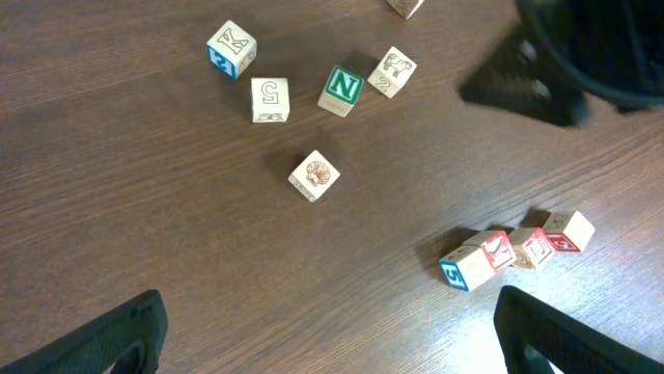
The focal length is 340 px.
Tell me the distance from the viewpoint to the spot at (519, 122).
38.1 cm
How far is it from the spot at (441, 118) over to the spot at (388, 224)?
12.9 cm
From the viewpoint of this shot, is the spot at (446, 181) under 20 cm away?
no
